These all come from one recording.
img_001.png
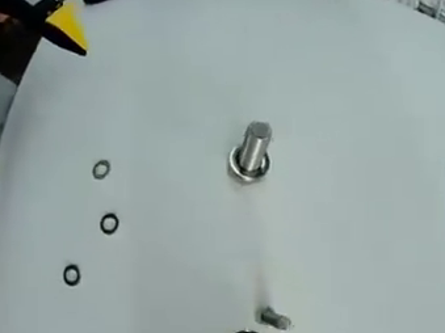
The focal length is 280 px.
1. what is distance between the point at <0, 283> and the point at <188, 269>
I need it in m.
Best guess: 0.197 meters.
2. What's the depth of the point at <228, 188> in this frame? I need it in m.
0.246 meters or so.
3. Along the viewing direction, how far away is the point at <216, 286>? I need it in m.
Looks like 0.207 meters.
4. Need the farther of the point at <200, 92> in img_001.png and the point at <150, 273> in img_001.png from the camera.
The point at <200, 92> in img_001.png is the more distant one.
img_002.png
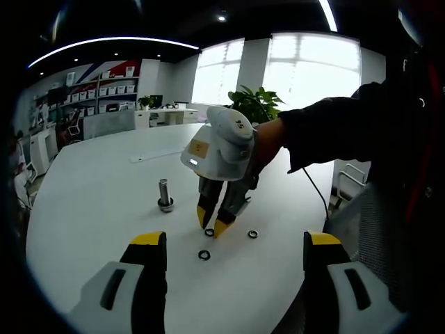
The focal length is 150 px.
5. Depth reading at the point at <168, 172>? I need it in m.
The point at <168, 172> sits about 0.416 meters away.
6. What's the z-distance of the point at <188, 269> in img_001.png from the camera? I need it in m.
That's 0.212 meters.
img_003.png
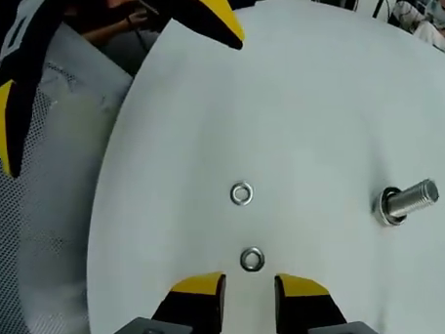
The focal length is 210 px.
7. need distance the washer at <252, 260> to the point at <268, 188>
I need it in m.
I get 0.060 meters.
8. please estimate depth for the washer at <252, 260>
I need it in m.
Approximately 0.146 meters.
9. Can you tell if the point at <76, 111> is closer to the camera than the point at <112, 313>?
No.
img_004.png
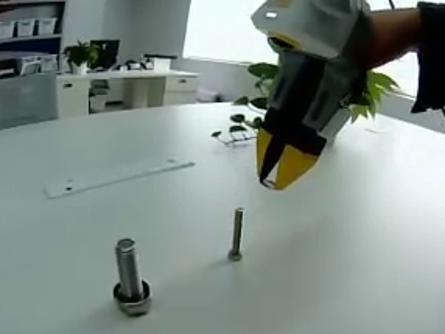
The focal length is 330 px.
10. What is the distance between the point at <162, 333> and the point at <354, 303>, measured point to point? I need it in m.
Around 0.187 meters, point to point.
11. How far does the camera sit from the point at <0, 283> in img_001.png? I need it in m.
The depth is 0.193 meters.
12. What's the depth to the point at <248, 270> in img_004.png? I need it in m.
Roughly 0.335 meters from the viewpoint.
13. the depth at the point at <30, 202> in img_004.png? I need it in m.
Depth: 0.440 meters.
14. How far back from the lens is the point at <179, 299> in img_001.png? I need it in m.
The point at <179, 299> in img_001.png sits about 0.201 meters away.
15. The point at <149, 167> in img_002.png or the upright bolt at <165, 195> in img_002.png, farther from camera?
That's the point at <149, 167> in img_002.png.
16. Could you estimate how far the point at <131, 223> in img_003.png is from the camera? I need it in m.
The point at <131, 223> in img_003.png sits about 0.171 meters away.
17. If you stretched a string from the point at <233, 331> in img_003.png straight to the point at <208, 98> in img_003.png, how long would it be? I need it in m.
Approximately 0.223 meters.
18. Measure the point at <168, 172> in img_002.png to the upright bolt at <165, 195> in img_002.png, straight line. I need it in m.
About 0.172 meters, straight-line.
